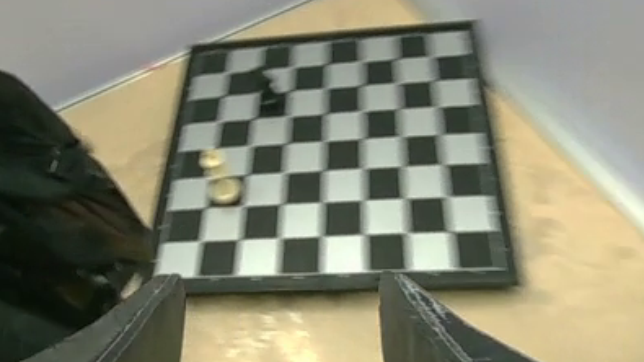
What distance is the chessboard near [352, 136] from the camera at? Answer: 60.8 cm.
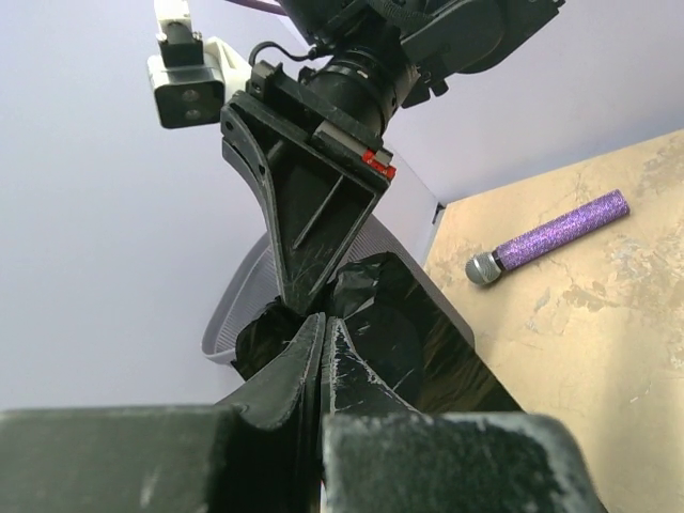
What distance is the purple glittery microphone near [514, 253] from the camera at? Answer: 63.2 cm.
